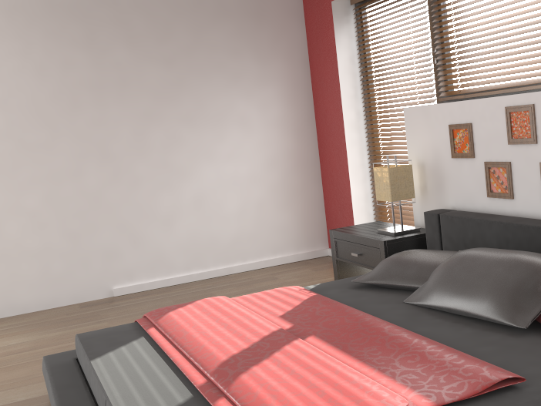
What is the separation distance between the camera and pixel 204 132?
5.54 m

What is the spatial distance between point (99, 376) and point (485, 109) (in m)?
2.47

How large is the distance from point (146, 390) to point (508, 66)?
2777 millimetres

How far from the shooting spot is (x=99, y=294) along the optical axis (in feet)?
17.4

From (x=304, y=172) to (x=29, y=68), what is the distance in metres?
2.39

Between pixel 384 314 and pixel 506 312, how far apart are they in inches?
21.8

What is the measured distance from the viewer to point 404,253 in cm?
353

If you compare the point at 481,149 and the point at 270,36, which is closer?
the point at 481,149

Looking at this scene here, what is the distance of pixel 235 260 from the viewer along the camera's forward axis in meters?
5.71

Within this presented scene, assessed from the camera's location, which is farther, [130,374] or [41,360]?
[41,360]

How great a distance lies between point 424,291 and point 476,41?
1.85 m

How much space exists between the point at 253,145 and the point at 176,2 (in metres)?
1.31

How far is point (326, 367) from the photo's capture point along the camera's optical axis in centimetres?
231

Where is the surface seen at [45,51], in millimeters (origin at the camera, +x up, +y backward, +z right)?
(1133, -5026, -1677)

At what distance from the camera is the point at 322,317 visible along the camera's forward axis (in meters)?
2.96

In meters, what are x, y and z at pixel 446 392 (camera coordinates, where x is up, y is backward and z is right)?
(-0.56, -2.06, 0.52)

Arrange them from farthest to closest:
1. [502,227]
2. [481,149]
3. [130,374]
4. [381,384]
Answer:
1. [481,149]
2. [502,227]
3. [130,374]
4. [381,384]

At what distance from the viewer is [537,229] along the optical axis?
10.8ft

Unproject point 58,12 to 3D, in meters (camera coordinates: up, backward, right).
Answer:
(1.43, -5.04, -1.59)

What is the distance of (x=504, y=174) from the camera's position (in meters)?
3.71

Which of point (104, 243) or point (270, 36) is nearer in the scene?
point (104, 243)

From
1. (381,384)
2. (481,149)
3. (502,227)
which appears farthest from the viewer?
(481,149)

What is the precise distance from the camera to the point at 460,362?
224 centimetres
